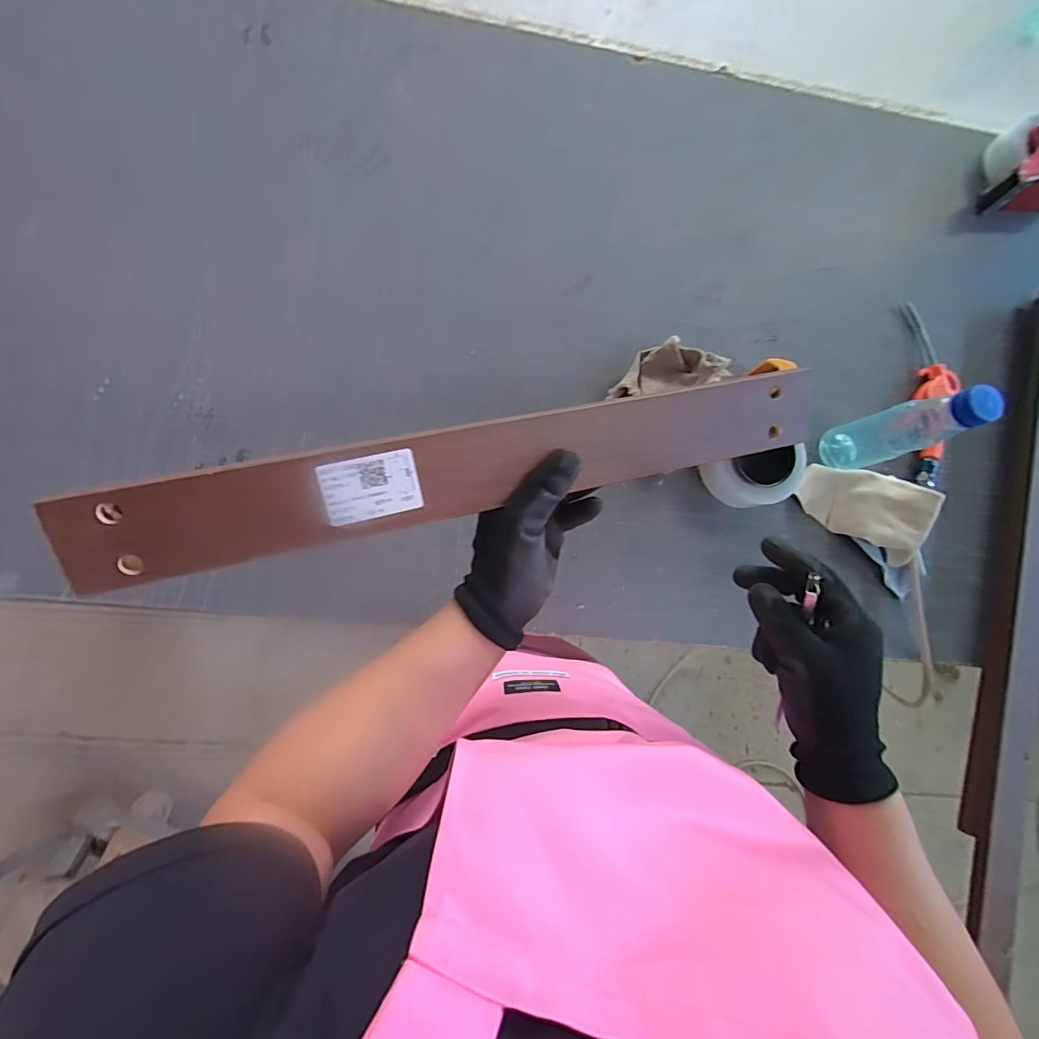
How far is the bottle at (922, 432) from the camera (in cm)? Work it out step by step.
Edges: (818, 458), (1003, 395)
Real span ≈ 23.5 cm
Span in pixels = √((1003 − 818)² + (458 − 395)²) = 195 px
Focal length ≈ 480 px
Depth = focal length × real span ÷ span in pixels = 480 × 23.5 ÷ 195 = 57.8 cm
